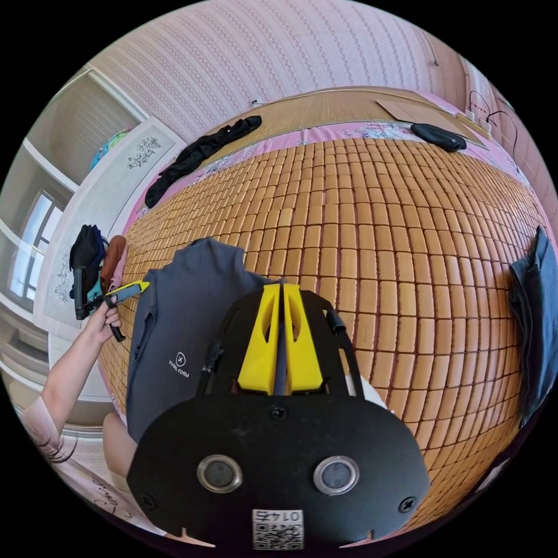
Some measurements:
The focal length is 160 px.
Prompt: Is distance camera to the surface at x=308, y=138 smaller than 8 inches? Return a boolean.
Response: false

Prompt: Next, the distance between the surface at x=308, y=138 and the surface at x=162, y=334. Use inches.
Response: 24.2 inches

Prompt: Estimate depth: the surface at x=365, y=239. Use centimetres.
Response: 19.6 centimetres

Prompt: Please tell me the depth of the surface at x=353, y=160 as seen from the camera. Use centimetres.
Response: 25.4 centimetres

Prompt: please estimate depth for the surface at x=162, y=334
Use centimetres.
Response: 28.3 centimetres

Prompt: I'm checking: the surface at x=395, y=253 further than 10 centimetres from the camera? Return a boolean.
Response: true

